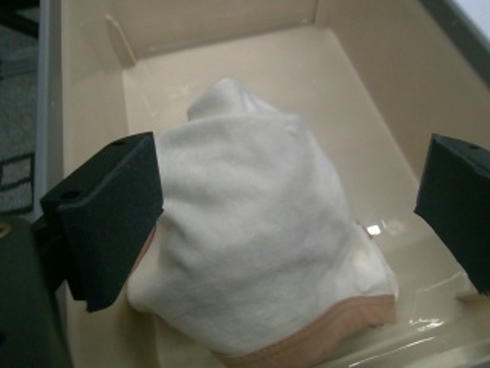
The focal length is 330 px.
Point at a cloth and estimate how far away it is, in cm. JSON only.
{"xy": [265, 236], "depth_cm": 10.9}
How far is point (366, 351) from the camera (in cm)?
16.7
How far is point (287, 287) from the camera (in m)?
0.112
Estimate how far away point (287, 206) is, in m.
0.116
